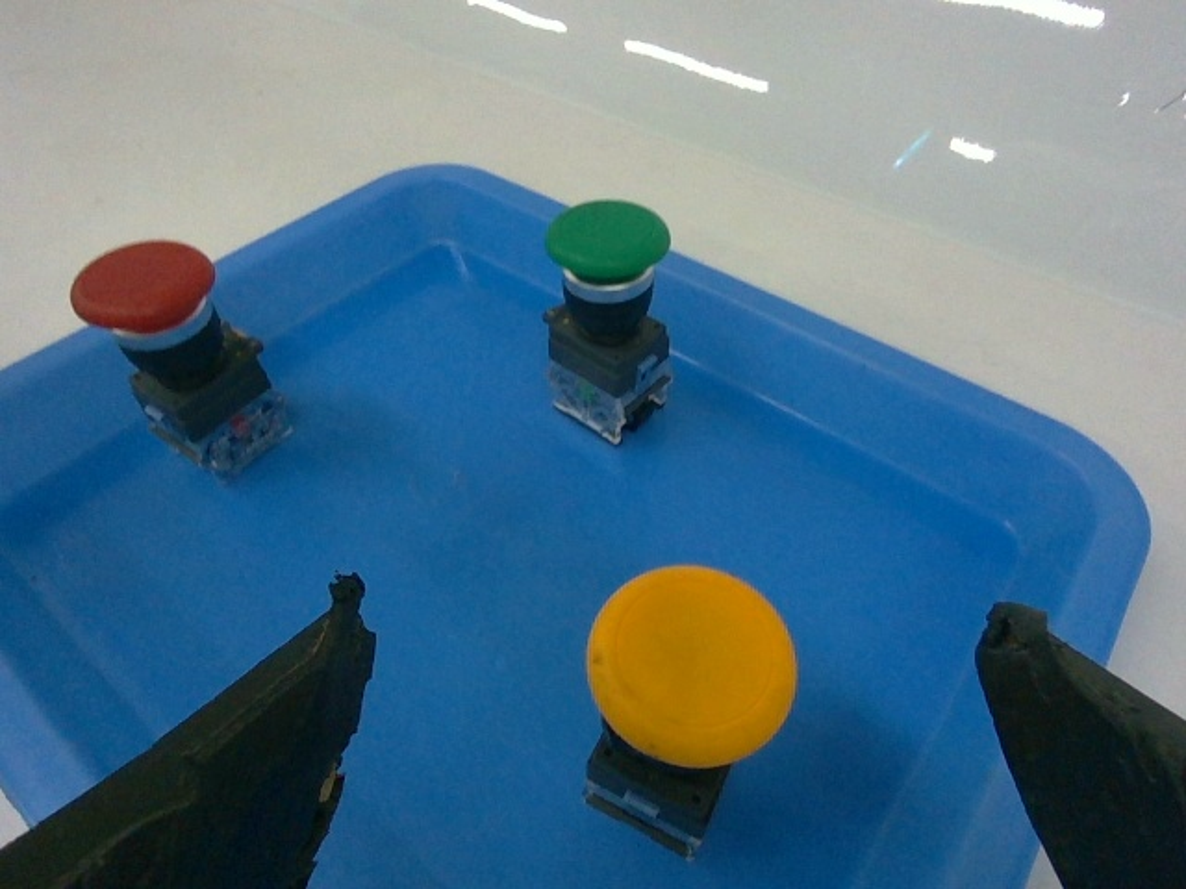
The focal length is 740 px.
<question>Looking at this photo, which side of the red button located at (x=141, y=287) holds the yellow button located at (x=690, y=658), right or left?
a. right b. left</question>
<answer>a</answer>
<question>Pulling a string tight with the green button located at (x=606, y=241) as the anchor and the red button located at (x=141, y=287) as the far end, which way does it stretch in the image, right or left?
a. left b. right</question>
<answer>a</answer>
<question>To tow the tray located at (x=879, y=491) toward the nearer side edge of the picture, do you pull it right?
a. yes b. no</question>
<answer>a</answer>
